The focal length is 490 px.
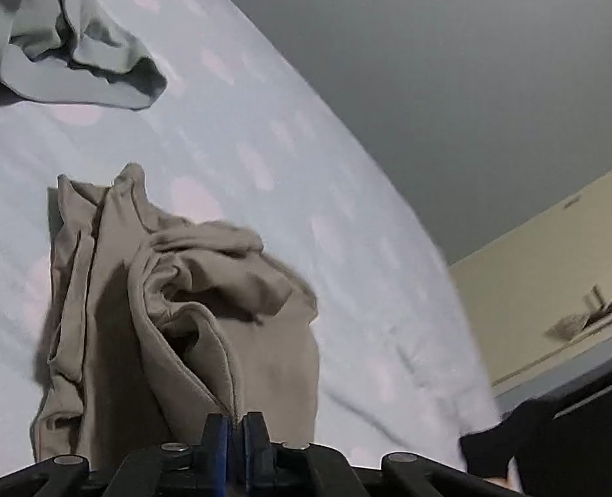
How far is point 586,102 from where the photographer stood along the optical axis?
6.987 ft

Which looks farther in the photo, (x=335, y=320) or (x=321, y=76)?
(x=321, y=76)

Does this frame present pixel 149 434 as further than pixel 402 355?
No

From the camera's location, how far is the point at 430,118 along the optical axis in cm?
217.1

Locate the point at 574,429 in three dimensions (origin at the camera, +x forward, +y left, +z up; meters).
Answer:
(1.828, -1.219, -0.743)

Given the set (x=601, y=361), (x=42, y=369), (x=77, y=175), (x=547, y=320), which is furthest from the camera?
(x=547, y=320)

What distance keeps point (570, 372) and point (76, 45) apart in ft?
7.254

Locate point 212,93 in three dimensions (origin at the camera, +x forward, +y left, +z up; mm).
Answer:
(592, 112, 198)

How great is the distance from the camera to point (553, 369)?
6.509 ft

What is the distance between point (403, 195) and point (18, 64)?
7.419ft

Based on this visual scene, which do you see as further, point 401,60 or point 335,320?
point 401,60

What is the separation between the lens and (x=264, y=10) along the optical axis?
1.754 m

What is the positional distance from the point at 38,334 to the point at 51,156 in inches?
5.13

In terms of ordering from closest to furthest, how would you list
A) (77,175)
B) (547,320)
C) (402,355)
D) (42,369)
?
(42,369), (77,175), (402,355), (547,320)

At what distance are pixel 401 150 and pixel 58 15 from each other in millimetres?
2087

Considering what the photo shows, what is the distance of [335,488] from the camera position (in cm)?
8.5

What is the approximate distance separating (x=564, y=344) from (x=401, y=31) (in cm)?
154.1

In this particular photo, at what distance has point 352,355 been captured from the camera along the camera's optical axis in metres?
0.538

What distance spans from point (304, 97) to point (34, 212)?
0.896 meters

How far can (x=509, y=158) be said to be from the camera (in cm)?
232.8

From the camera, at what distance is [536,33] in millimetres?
1912

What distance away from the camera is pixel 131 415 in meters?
0.211

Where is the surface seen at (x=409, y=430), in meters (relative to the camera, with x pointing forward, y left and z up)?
(0.573, -0.134, -0.222)
